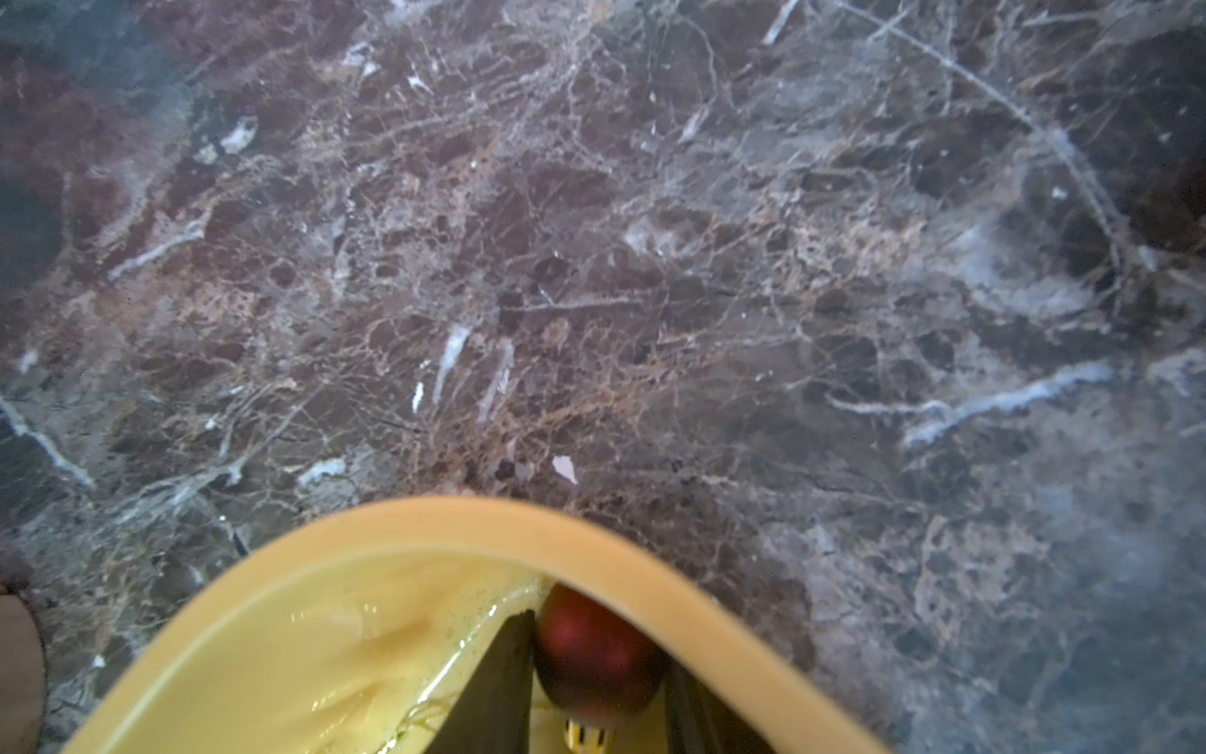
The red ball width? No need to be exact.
around 1 inch
